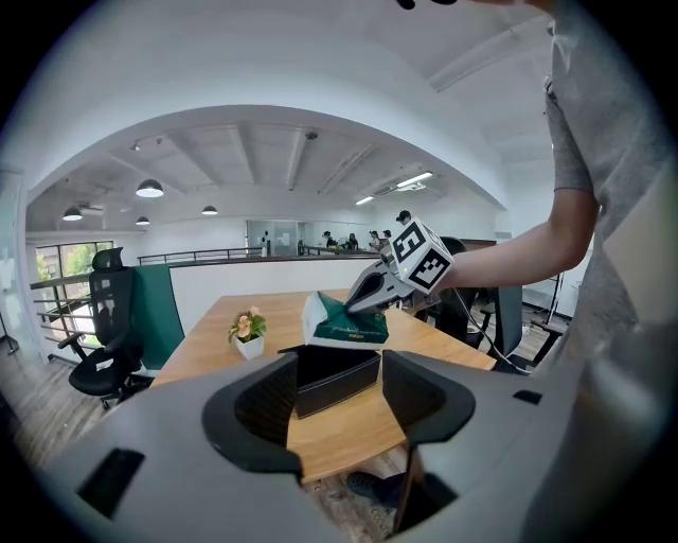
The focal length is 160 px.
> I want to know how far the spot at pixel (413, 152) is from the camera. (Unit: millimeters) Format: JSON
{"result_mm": 1461}
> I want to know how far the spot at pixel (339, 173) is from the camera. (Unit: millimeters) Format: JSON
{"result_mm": 4498}
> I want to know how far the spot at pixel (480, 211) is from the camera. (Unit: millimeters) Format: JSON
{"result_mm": 3241}
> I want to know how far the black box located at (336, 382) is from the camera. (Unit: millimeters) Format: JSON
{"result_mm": 279}
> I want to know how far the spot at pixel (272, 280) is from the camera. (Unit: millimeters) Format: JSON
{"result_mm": 1047}
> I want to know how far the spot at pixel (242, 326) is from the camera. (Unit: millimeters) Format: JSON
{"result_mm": 394}
